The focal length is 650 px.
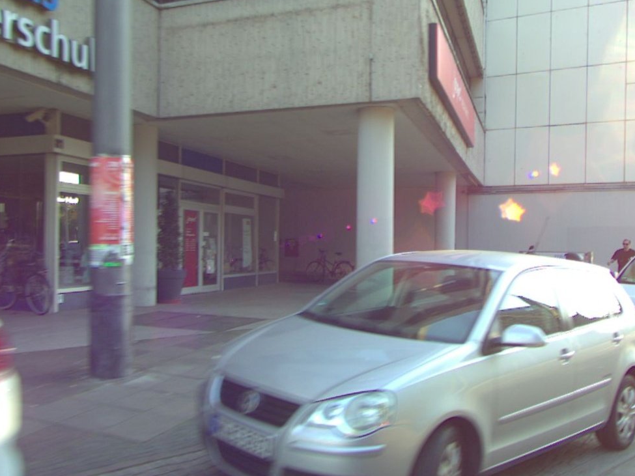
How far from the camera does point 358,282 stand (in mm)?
4979

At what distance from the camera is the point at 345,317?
14.2 feet

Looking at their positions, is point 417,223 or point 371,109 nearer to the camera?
point 371,109

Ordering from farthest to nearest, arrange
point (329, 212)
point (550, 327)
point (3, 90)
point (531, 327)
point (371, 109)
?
1. point (329, 212)
2. point (371, 109)
3. point (3, 90)
4. point (531, 327)
5. point (550, 327)

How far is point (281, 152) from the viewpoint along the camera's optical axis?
16.5 meters

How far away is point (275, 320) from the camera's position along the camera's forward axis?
4.51 meters

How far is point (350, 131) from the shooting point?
13526 millimetres

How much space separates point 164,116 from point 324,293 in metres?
8.03

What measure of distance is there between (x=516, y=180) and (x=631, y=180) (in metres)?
3.58

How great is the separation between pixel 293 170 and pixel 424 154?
5.08 m

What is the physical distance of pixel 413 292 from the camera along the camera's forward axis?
5.55 m

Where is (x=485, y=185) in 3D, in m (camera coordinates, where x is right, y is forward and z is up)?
(6.16, 24.65, 1.87)

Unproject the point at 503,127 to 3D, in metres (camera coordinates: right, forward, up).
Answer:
(6.73, 24.38, 3.86)

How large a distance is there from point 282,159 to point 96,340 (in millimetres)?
12119

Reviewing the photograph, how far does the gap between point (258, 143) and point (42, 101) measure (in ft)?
18.3

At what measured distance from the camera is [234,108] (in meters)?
11.2

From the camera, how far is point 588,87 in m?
23.3

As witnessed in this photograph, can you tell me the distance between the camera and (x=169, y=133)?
1373cm

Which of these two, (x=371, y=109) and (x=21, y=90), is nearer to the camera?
(x=21, y=90)

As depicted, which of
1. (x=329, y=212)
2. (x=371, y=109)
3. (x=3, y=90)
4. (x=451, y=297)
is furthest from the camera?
(x=329, y=212)

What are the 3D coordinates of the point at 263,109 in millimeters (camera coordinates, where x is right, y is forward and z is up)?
(-959, 11355, 2170)

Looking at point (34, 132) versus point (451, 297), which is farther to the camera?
point (34, 132)

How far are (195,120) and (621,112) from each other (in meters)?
16.5
